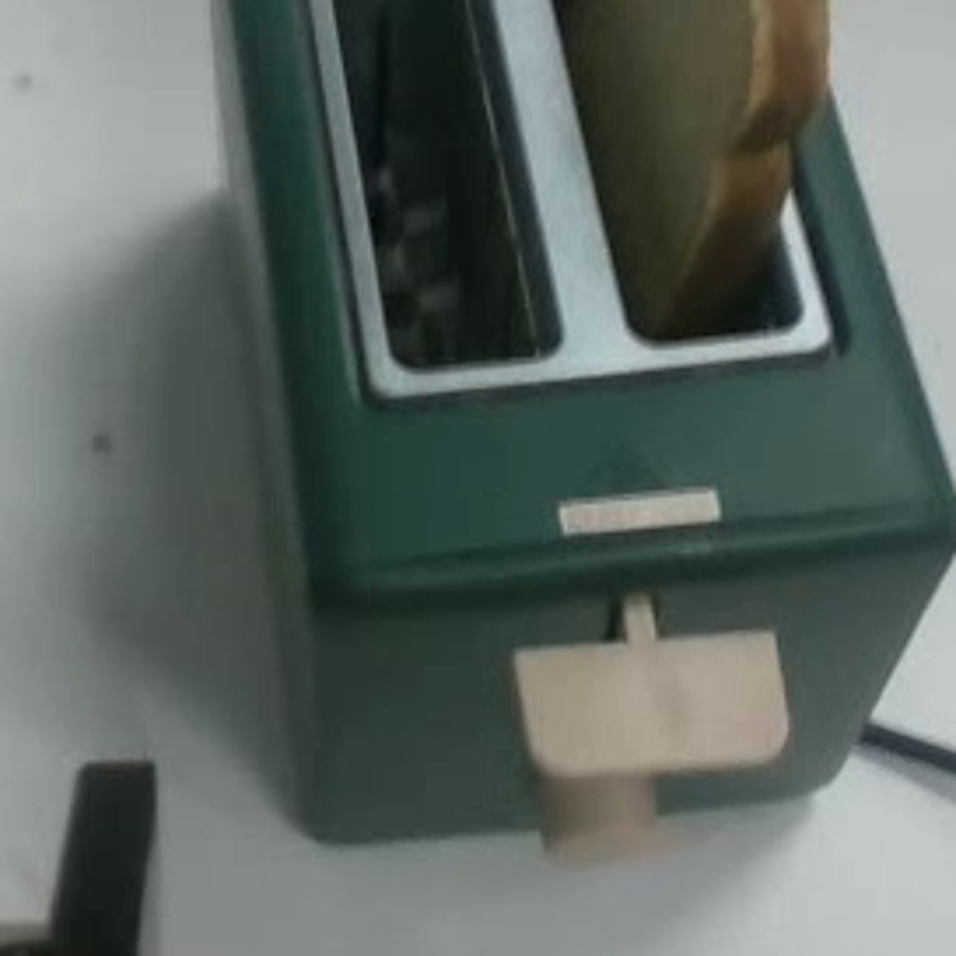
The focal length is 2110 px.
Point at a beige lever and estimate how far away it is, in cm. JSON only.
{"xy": [646, 719], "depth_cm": 39.6}
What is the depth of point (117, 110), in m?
0.659
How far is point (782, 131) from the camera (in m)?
0.421
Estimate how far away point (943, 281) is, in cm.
61.4
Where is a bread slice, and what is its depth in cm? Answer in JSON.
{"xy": [698, 43], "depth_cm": 44.0}
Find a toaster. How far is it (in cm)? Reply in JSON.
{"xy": [593, 302], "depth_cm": 42.6}
